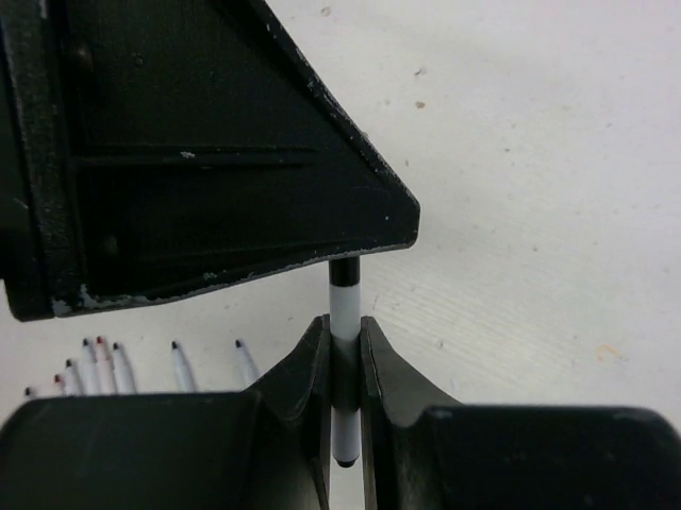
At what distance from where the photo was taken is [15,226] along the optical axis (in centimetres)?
5.7

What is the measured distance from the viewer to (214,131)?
0.257ft

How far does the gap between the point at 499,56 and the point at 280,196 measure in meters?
0.30

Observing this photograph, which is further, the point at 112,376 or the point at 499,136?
the point at 499,136

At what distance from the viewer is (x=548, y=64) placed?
1.027 ft

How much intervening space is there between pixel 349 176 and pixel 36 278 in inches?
2.46

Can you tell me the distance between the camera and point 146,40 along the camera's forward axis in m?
0.07

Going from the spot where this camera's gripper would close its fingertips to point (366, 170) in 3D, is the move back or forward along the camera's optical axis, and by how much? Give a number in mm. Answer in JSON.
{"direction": "back", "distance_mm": 51}

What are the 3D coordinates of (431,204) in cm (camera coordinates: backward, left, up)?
(-29.4, -5.8, 4.0)

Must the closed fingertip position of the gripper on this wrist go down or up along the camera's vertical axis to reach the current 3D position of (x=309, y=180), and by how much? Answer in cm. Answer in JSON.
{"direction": "up", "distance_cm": 3.6}

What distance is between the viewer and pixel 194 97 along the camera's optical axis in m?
0.07

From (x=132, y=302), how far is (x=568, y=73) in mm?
348

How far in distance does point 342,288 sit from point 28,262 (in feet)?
0.26

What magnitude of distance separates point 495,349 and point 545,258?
0.235 feet

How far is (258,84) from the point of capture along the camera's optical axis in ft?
0.27

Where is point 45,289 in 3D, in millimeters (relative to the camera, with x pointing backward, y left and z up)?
(-60, 44, -4)

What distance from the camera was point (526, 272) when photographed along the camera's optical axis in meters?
0.28

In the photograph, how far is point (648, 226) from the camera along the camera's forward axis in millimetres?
288

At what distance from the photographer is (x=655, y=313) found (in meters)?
0.28

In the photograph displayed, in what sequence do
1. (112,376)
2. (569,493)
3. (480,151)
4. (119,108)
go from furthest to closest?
(480,151) → (112,376) → (119,108) → (569,493)

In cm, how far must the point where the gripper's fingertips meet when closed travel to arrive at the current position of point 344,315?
2.3

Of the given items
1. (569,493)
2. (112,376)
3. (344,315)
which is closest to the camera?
(569,493)

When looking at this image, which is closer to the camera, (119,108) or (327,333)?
(119,108)

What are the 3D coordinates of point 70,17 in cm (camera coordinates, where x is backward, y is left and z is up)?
(-6.2, 4.2, 3.7)

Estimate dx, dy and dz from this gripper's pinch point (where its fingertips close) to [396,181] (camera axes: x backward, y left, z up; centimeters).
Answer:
(4.5, -1.3, 3.8)

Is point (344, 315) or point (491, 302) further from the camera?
point (491, 302)

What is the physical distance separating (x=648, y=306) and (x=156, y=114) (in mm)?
317
